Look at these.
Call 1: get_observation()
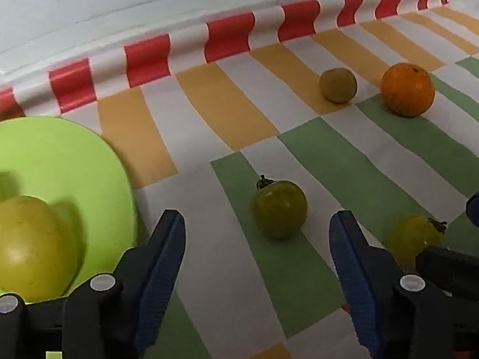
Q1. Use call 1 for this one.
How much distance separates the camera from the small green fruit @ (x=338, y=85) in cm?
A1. 24.4

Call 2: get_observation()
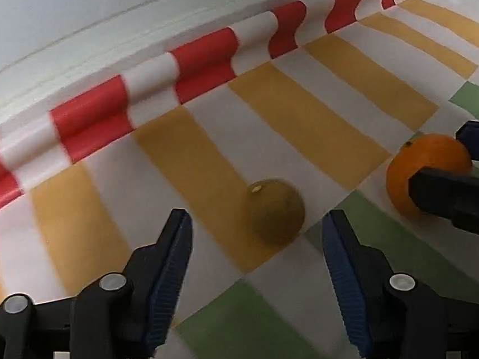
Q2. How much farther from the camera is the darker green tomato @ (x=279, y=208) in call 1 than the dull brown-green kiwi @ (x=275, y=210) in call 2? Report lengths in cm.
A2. 2.4

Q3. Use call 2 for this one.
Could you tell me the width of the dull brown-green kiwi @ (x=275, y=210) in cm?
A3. 2.5

